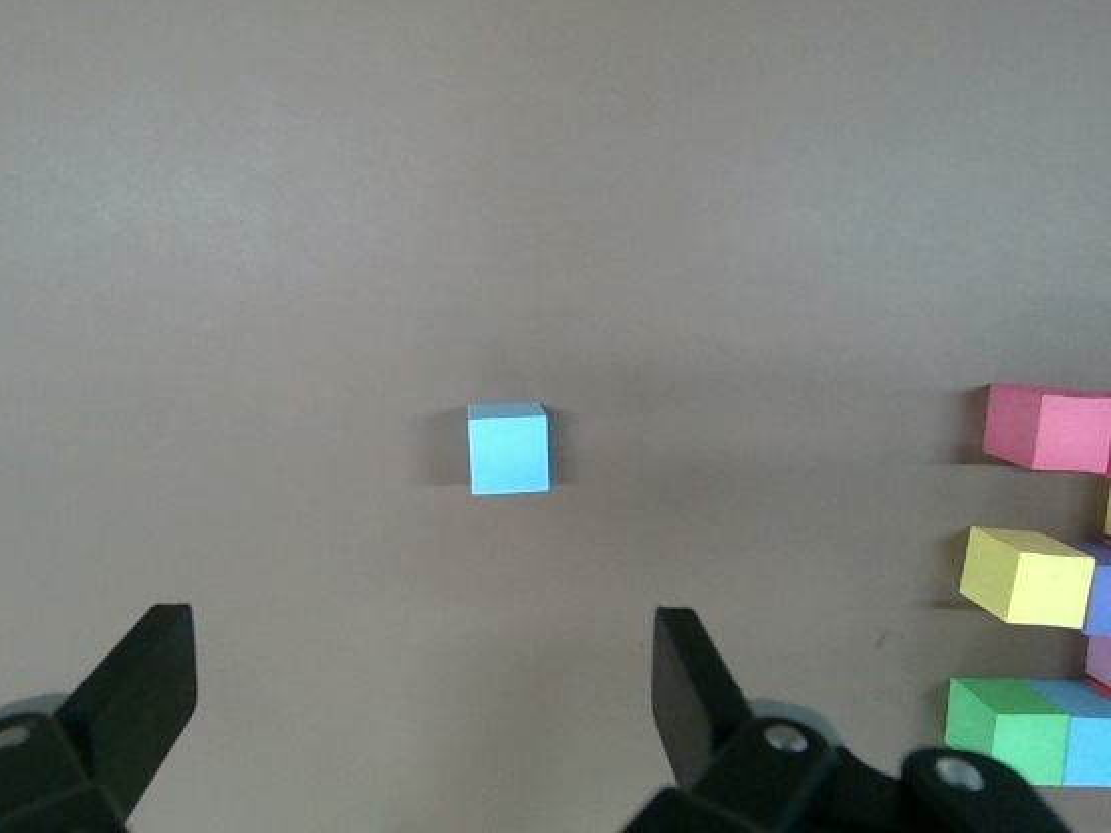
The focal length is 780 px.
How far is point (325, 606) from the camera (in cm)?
66.5
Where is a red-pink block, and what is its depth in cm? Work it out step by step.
Position in the image: (1041, 428)
Edges: (1046, 468), (1053, 387)
Size in the image = √((1053 - 1046)² + (468 - 387)²) = 81 px
Physical size ≈ 6.4 cm
Depth = focal length · physical size / size in the image = 780 · 6.4 / 81 = 61.6 cm
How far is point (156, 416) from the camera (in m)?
0.644
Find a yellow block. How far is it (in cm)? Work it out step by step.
Position in the image: (1023, 575)
Edges: (1018, 624), (1035, 533)
Size in the image = √((1035 - 1018)² + (624 - 533)²) = 93 px
Physical size ≈ 7.8 cm
Depth = focal length · physical size / size in the image = 780 · 7.8 / 93 = 65.4 cm
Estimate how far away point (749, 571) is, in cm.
67.2
